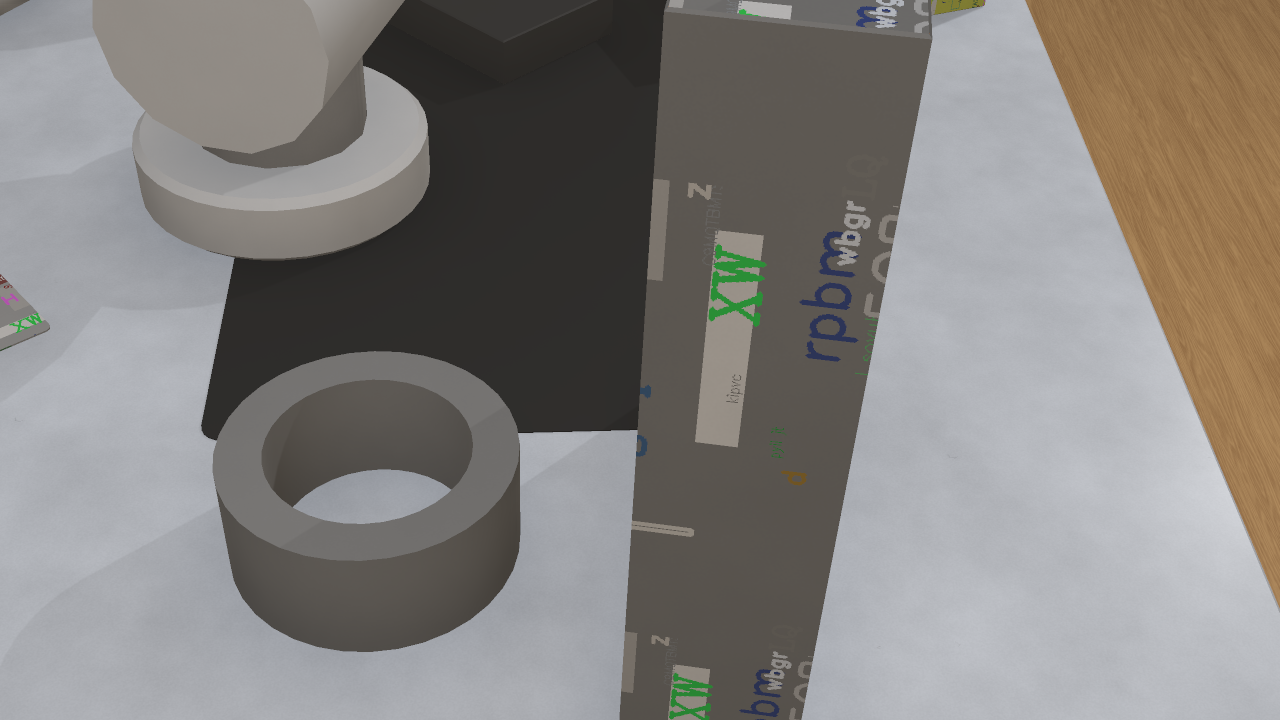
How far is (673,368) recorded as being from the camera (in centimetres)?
37.8

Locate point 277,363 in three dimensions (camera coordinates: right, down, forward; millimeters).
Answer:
(-158, 2, 647)

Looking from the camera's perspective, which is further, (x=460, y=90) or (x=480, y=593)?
(x=460, y=90)

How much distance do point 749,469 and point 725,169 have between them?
0.094 metres

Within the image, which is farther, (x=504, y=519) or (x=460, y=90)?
(x=460, y=90)

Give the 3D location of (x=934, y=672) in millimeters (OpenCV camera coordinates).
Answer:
(106, 113, 536)

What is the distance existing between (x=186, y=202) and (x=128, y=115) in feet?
0.460

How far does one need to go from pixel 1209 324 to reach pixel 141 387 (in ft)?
5.206

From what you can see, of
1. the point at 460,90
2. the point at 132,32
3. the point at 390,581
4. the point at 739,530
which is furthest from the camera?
the point at 460,90

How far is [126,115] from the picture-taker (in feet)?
2.615

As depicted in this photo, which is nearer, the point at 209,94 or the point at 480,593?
the point at 480,593

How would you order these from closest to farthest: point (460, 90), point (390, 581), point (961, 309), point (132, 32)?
point (390, 581) < point (132, 32) < point (961, 309) < point (460, 90)

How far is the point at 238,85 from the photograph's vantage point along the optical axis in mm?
652

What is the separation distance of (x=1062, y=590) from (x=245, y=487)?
30.7cm

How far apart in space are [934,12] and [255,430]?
0.559 meters

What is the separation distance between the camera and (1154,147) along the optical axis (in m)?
2.236

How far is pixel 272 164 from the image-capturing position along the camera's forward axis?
2.296 feet

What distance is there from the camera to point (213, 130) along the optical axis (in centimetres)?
67.0

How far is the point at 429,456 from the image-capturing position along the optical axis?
591 millimetres

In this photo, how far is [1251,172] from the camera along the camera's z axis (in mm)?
2195

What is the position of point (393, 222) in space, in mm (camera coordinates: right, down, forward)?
(-120, -67, 722)

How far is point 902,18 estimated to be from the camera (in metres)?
0.316

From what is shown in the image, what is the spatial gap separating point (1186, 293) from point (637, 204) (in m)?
1.401
